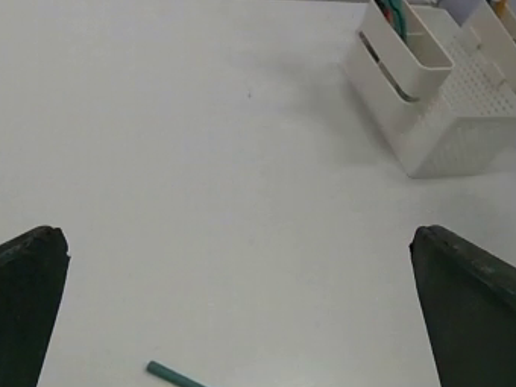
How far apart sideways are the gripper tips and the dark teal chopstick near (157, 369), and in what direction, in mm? left: 68 millimetres
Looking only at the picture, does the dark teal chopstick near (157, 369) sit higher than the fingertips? no
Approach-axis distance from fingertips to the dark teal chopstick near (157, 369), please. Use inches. 3.0 inches
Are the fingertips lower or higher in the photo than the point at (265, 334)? higher
